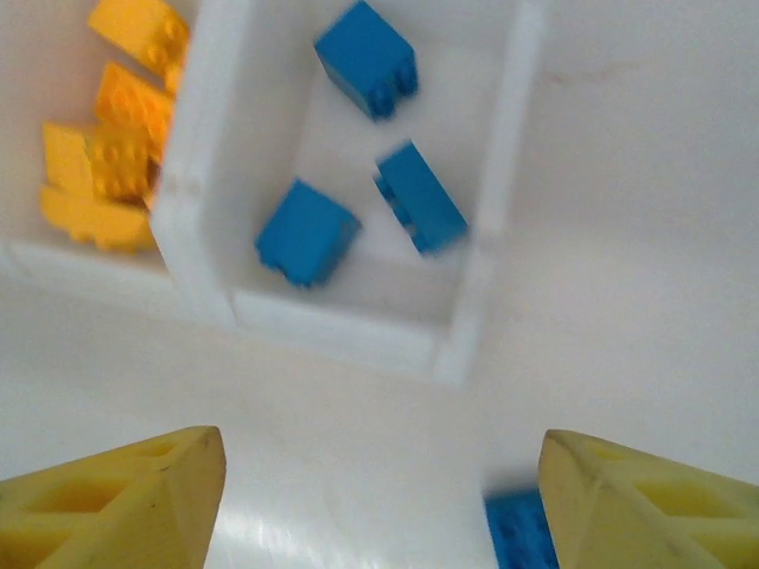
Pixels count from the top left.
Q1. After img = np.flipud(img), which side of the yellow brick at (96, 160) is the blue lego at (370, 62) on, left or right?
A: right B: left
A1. A

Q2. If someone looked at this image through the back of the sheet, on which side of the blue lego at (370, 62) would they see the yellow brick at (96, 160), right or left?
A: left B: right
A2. B

